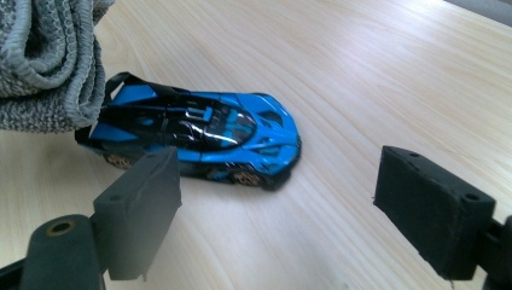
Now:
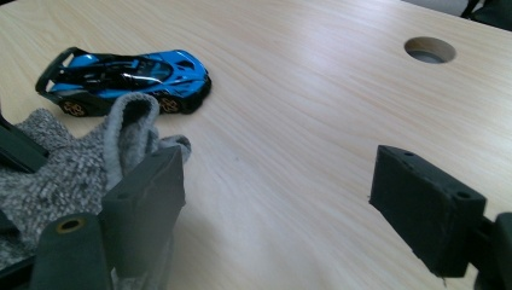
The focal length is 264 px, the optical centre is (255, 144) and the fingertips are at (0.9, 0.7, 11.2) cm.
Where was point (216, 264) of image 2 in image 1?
out of view
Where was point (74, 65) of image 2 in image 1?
[124, 100]
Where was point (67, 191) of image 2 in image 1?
out of view
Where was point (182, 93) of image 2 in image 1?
[271, 168]
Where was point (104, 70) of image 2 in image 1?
[166, 115]
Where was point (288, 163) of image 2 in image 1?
out of view
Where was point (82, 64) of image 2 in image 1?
[135, 99]
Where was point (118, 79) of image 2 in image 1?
[184, 132]
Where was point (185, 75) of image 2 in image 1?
[272, 136]
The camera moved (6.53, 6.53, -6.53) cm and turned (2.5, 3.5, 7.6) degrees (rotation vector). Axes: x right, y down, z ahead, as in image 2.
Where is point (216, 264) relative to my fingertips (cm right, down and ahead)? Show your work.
Match in image 1: out of view, so can't triangulate
Depth by eye ≈ 16.1 cm
Right of the camera = (x − centre x) × depth ÷ focal length = (216 − 255) × 16.1 ÷ 264 = -2.4 cm
Down from the camera = (y − centre y) × depth ÷ focal length = (264 − 144) × 16.1 ÷ 264 = 7.3 cm
Offset = (right, down, depth) − fingertips = (-2.4, 7.3, 16.1) − (0.9, 0.7, 11.2) = (-3.3, 6.6, 4.9) cm
Between the fingers? no
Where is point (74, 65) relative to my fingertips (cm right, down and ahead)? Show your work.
Match in image 1: (124, 100)
Lens distortion: small
With the camera's turn undone = (124, 100) rotated by (-2.5, -3.5, -7.6) degrees = (100, 130)
Shift in y = 130 − 65 = 65 px
Pixels from centre = 130 − 144 = -14 px
Depth = (focal length × move down − pixels from centre × move ahead) ÷ shift = (264 × 6.53 − (-14) × (-6.53)) ÷ 65 = (1723.92 − 91.42) ÷ 65 = 1632.5 ÷ 65 = 25.1 cm
Right of the camera ≈ -17.5 cm
Down from the camera ≈ -7.6 cm
Offset = (right, down, depth) − fingertips = (-17.5, -7.6, 25.1) − (0.9, 0.7, 11.2) = (-18.4, -8.3, 13.9) cm
Between the fingers? no
